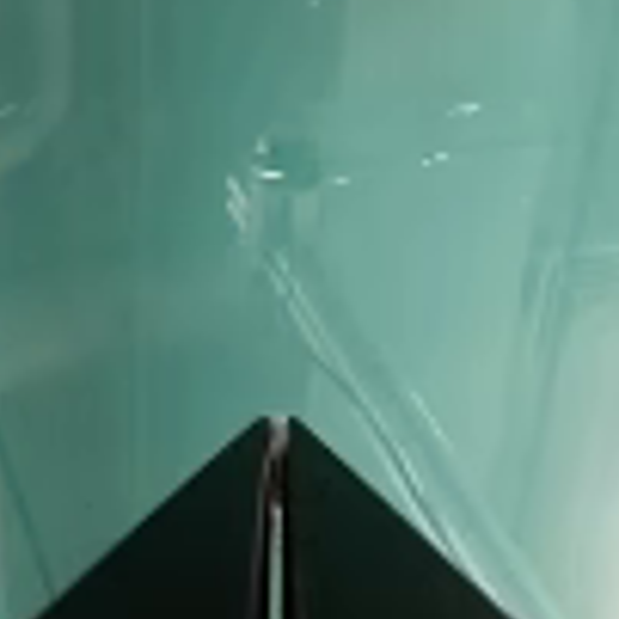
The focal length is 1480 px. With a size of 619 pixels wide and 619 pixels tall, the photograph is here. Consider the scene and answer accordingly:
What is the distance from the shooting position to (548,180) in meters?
0.283

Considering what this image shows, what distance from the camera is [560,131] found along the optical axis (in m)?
0.277

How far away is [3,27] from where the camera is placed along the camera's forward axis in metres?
0.227

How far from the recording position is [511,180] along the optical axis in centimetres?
27.9
